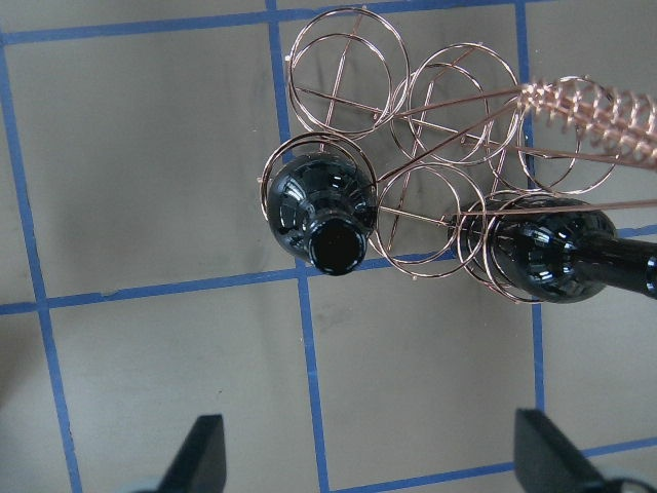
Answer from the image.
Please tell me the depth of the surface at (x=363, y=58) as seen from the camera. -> Roughly 444 mm.
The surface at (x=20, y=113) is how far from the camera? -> Roughly 420 mm.
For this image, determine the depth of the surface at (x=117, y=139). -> Roughly 431 mm.
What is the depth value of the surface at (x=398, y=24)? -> Roughly 443 mm.
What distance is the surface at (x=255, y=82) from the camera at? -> Roughly 436 mm.
